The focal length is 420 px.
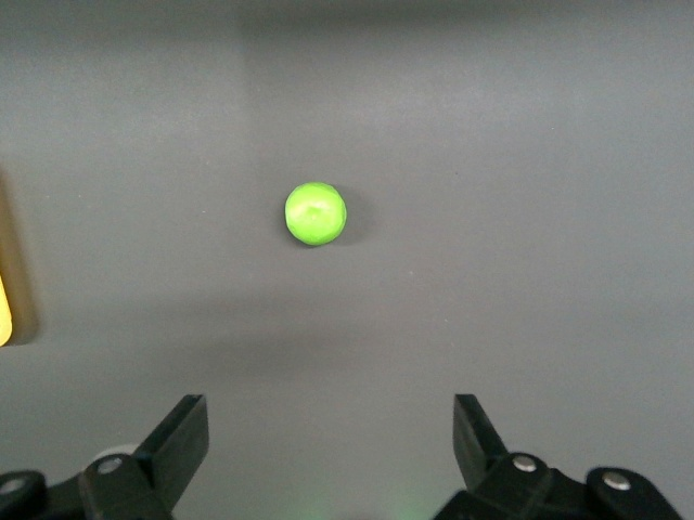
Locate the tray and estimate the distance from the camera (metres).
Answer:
(3, 309), 0.564 metres

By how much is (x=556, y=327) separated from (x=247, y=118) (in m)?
0.513

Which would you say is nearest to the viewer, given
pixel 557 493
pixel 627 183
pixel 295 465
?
pixel 557 493

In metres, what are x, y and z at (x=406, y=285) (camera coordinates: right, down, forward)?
(0.078, 0.033, 0.584)

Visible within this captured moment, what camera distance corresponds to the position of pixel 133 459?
11.3 cm

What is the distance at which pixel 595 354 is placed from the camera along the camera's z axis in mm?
608

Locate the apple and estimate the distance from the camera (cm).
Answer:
(316, 213), 49.0 cm

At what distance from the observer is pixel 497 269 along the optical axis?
0.579 metres

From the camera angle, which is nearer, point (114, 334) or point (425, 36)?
point (425, 36)

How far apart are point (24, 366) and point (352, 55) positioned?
0.639 m

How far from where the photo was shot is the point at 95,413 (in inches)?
24.64

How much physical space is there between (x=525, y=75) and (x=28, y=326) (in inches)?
29.92

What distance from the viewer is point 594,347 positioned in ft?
1.986

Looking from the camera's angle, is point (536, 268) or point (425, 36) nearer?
point (425, 36)

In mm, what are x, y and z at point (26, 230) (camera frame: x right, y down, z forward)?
(-440, -43, 566)

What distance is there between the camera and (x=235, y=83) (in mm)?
525

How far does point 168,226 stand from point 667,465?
2.723 ft

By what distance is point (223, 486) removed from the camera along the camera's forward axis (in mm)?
655

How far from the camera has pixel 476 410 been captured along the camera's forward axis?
133mm
